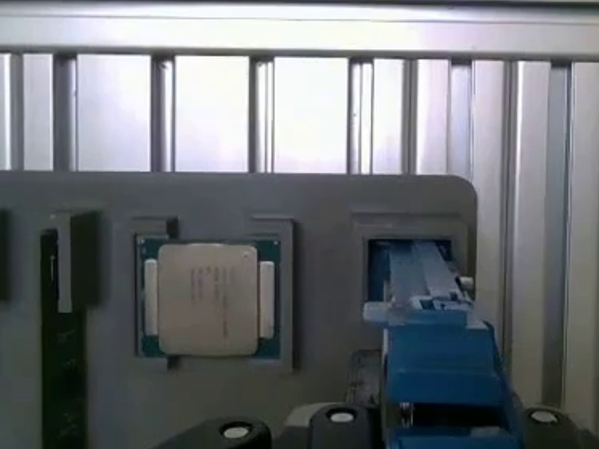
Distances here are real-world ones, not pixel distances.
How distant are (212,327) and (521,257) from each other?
0.123 m

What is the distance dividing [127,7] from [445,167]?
0.141 metres

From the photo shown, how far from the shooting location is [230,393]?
0.834ft

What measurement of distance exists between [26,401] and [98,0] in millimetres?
159

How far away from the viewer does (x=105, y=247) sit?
9.96 inches

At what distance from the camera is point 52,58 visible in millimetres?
260

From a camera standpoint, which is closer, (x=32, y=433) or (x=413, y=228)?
(x=413, y=228)

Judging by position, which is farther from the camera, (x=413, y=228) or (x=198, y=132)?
(x=198, y=132)

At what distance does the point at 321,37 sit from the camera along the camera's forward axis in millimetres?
247

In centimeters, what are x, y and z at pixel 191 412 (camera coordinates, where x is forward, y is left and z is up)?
(25.7, 4.1, -7.2)

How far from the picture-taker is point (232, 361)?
0.829 feet

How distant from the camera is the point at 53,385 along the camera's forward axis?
24.7cm

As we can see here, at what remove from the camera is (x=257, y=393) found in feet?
0.830

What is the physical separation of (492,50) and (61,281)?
7.22 inches

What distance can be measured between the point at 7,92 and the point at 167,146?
6.7 cm

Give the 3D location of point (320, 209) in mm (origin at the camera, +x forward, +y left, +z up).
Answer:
(245, -8, 6)

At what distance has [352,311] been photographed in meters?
0.246

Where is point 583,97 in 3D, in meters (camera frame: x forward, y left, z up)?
(0.242, -0.114, 0.051)

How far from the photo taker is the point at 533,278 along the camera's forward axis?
249 millimetres
